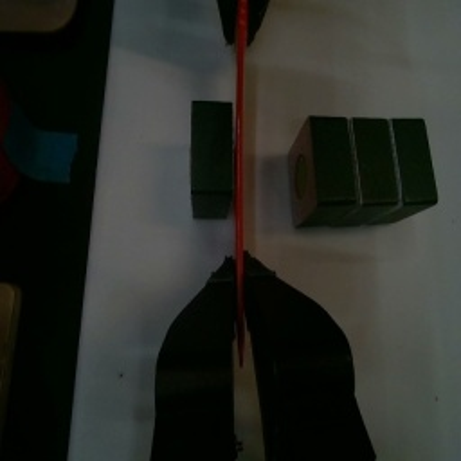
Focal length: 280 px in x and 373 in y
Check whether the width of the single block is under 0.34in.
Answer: no
